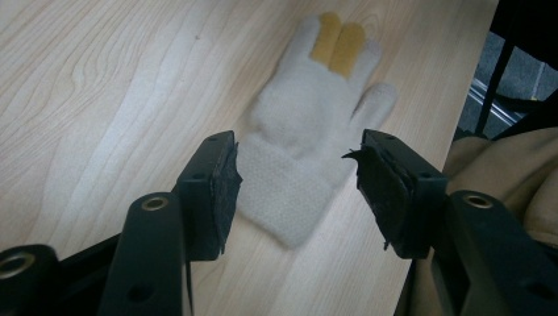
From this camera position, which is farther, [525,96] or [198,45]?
[525,96]

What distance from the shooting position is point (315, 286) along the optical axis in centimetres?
19.7

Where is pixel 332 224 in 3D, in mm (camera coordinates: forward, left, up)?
(211, -39, -49)

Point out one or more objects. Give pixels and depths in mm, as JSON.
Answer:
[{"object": "flat glove", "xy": [316, 124], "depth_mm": 207}]

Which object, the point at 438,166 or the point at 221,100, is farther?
the point at 438,166

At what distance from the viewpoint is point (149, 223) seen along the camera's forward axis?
6.7 centimetres

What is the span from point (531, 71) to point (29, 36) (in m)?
1.61

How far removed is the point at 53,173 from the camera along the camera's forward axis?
0.18 meters

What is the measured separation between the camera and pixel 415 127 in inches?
9.89

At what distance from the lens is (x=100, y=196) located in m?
0.18

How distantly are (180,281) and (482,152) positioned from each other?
0.32 metres

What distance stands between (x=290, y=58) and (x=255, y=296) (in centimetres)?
17.4

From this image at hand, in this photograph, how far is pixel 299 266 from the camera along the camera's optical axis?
7.81 inches

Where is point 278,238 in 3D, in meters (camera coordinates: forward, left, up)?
(0.200, 0.001, -0.056)

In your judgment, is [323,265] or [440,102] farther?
[440,102]

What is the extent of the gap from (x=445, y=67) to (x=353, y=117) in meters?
0.12

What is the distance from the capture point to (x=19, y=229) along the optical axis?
6.58 inches

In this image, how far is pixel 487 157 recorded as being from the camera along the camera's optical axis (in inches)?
10.46
